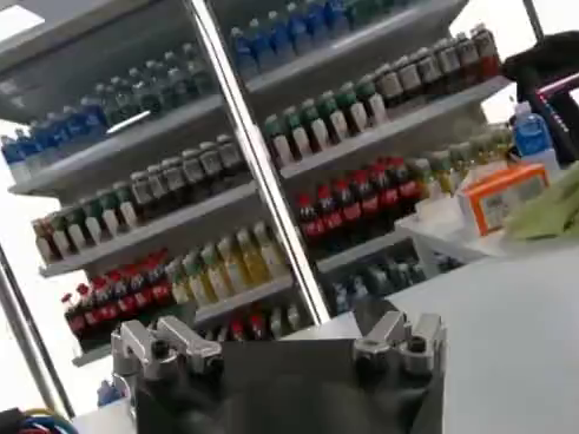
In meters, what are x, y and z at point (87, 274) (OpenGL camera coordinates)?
(-0.936, -0.265, -1.747)

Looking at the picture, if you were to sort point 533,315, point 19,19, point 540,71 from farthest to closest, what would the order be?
1. point 19,19
2. point 540,71
3. point 533,315

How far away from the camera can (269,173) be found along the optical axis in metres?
1.273

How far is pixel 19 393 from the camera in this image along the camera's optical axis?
2092 millimetres

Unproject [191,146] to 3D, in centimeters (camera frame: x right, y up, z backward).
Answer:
(-42.6, 30.3, -167.8)

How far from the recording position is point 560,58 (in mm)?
1152

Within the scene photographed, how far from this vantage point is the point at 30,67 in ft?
4.506

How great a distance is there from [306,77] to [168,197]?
70.4 cm

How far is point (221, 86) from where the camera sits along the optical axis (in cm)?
127.8

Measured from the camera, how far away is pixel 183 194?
1.454m

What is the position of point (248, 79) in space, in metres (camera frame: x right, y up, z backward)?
(-0.151, 0.495, -1.412)

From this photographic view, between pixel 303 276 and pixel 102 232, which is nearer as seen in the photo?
pixel 303 276

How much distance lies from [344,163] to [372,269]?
1.475 feet

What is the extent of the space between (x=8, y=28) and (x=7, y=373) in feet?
6.075

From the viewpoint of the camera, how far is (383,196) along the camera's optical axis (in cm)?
139.3

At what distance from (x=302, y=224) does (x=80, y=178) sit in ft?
3.054

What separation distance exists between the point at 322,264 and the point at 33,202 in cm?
167.6

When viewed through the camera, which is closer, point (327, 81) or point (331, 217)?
point (331, 217)

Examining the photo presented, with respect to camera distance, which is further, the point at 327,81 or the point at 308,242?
the point at 327,81

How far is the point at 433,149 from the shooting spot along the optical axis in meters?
1.721

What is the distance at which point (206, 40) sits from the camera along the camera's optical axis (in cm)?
127.7

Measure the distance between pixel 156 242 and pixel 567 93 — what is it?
151.2 cm

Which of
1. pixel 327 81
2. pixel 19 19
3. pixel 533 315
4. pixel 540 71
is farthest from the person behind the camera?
pixel 327 81
